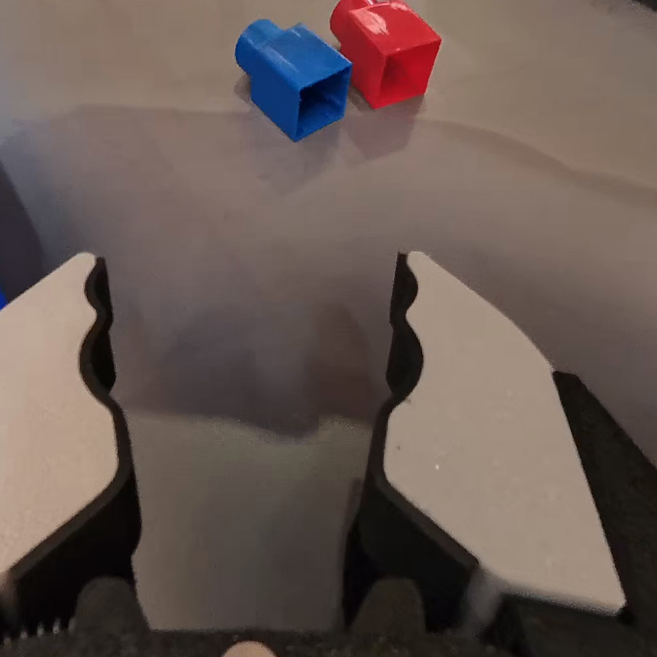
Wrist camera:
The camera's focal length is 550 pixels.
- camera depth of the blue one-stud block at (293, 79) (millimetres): 238
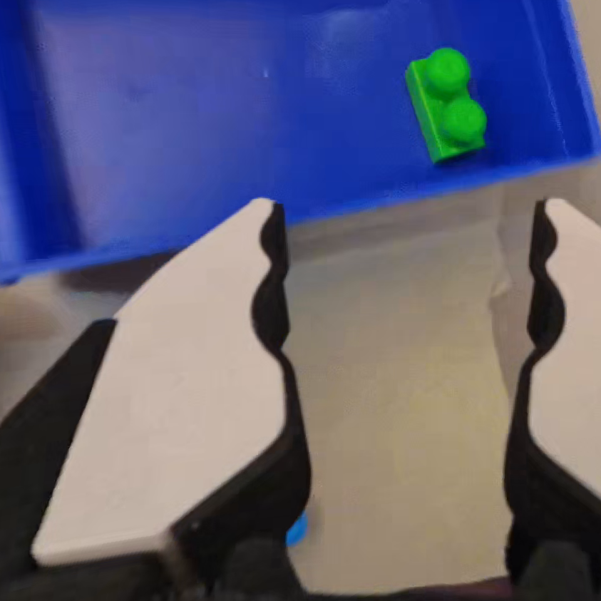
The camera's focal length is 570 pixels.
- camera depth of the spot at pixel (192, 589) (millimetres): 73
